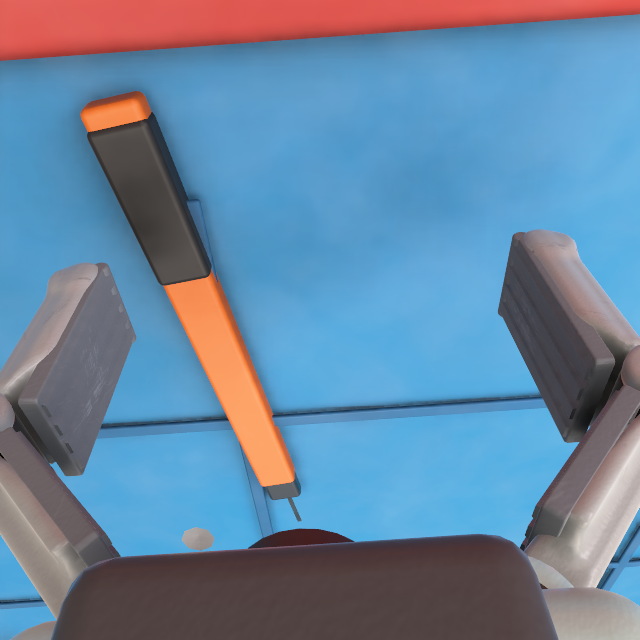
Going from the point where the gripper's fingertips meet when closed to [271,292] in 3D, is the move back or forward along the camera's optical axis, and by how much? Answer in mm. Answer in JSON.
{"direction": "forward", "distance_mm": 43}

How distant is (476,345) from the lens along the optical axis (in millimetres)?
198

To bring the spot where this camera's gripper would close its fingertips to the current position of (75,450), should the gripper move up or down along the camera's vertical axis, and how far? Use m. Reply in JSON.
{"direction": "down", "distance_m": 0.035}

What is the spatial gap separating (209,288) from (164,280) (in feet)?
0.045

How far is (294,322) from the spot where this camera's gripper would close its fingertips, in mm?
53

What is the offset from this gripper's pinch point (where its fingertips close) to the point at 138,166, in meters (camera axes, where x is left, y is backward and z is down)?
(0.046, -0.005, -0.032)

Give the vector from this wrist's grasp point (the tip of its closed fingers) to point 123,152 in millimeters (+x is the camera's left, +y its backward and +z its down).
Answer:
(49, -2, -34)

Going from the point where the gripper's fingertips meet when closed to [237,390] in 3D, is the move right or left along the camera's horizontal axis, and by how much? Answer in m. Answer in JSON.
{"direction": "left", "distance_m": 0.029}

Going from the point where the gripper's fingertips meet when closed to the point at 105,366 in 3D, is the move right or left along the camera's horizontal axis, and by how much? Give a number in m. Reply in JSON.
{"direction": "left", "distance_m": 0.047}

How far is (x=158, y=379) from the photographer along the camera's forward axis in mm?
203

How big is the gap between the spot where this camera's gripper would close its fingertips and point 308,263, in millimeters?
37

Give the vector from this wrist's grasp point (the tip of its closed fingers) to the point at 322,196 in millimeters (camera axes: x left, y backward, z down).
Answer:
(-3, -21, -27)

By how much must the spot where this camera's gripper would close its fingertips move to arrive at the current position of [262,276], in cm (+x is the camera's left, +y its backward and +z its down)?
(1.7, -3.9, -0.5)

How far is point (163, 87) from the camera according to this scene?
136mm

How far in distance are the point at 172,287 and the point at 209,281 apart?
0.012 meters

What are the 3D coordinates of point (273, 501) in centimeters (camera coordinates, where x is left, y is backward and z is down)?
(2.3, -26.0, 8.8)

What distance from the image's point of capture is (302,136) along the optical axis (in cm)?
14.6

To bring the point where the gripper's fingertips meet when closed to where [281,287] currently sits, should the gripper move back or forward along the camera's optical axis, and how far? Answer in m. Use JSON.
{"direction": "forward", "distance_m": 0.042}

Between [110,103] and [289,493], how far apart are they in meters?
0.180

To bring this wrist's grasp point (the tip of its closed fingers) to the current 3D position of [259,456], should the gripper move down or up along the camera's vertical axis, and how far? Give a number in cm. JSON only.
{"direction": "down", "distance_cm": 6.6}
